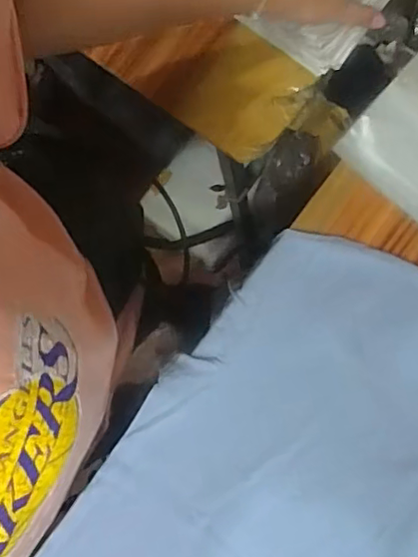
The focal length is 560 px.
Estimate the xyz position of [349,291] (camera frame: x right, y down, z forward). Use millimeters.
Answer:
(126, 10, 483)

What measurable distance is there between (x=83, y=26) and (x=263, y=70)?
197 mm

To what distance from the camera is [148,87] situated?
21.19 inches

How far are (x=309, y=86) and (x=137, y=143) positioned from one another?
0.861 m

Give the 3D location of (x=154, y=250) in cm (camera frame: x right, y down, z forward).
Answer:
(-12.2, -7.4, 137.1)

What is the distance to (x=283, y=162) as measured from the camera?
2.232 ft

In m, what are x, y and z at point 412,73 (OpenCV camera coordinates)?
(0.192, -0.193, 0.498)

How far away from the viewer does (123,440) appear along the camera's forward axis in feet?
1.609

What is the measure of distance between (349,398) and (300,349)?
57mm

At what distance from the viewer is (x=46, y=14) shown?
36.5cm

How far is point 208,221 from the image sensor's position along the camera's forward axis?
1.339 metres

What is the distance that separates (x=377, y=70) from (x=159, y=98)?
272 millimetres

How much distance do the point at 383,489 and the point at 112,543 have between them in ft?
0.743

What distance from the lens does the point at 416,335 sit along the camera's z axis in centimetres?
47.4

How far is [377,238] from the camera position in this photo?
498 mm

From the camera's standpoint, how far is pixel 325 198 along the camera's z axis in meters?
0.505

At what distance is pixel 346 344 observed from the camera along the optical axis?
0.477 m

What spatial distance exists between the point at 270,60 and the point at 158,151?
0.831 m
